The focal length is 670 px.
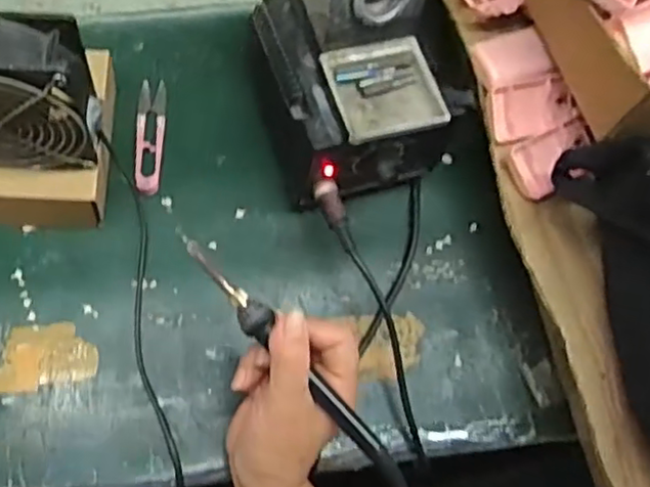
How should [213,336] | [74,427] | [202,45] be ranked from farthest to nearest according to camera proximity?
1. [202,45]
2. [213,336]
3. [74,427]

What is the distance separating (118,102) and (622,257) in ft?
1.320

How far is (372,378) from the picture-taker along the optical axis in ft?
1.684

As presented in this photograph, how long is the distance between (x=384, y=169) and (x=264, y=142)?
0.363 feet

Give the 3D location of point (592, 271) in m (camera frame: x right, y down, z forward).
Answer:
(0.197, 0.024, 0.569)

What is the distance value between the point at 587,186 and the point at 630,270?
8.9 centimetres

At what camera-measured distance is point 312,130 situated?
18.85 inches

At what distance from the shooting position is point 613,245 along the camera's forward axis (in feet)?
1.811

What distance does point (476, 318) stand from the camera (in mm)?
551

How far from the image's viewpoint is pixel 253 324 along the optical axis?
414 millimetres

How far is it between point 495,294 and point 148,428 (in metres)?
0.287

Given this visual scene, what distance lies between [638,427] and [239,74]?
0.407 metres

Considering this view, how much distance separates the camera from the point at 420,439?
1.636 feet

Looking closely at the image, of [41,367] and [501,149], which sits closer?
[41,367]

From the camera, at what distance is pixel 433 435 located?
0.504 meters

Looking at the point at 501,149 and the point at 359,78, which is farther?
the point at 501,149

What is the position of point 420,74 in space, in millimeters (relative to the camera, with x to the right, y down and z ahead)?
(61, -115, 495)

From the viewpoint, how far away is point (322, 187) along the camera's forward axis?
1.690 ft

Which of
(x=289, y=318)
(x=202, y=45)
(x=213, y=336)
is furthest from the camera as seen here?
(x=202, y=45)

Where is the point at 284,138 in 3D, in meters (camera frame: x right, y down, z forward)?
(-0.037, -0.086, 0.565)

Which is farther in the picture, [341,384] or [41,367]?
[41,367]

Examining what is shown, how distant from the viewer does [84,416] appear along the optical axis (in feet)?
1.499

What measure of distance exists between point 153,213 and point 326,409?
21.4cm
